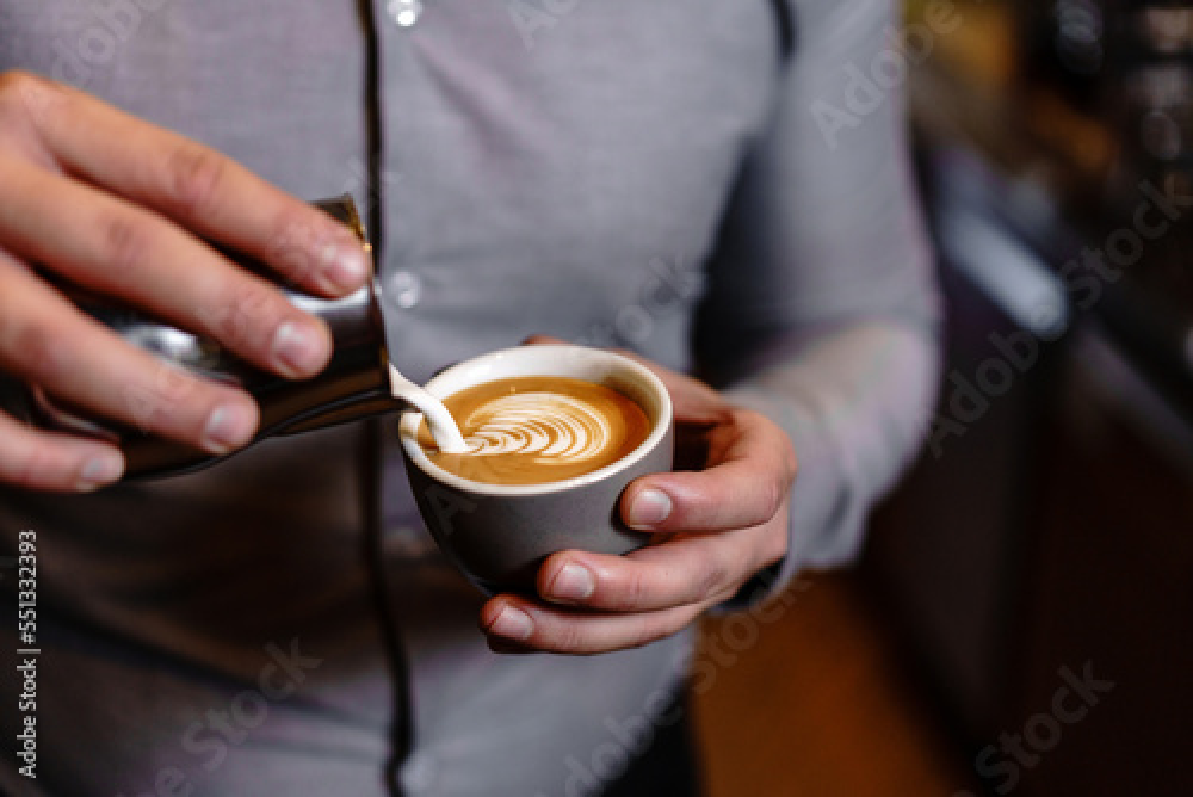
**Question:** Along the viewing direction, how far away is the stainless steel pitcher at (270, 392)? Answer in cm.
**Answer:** 45.5 cm.

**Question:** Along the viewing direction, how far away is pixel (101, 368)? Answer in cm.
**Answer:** 42.6 cm.

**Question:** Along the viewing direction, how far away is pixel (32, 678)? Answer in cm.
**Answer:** 62.3 cm.

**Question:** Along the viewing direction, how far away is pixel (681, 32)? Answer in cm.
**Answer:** 62.1 cm.

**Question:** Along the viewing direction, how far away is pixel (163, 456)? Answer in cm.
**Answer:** 45.7 cm.

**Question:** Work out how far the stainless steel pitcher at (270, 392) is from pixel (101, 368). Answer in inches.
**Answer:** 2.0 in.

